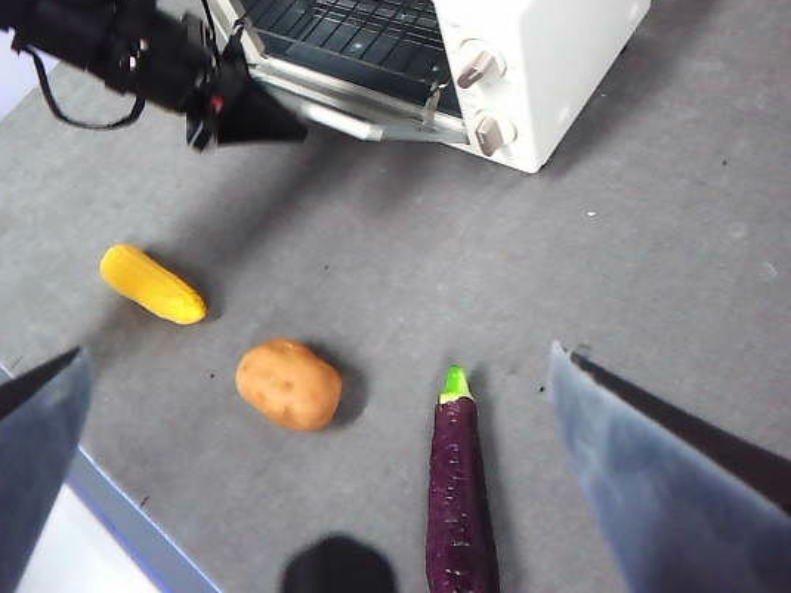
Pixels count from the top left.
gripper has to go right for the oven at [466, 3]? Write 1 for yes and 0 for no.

1

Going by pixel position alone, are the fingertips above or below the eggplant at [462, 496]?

above

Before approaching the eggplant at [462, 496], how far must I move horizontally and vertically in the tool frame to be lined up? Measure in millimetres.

89 mm to the right / 250 mm down

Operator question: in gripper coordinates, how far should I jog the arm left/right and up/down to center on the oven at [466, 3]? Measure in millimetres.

91 mm to the right / 56 mm up

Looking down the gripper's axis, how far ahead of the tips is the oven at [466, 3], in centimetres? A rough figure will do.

~35 cm

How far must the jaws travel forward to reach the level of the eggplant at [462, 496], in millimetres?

~237 mm

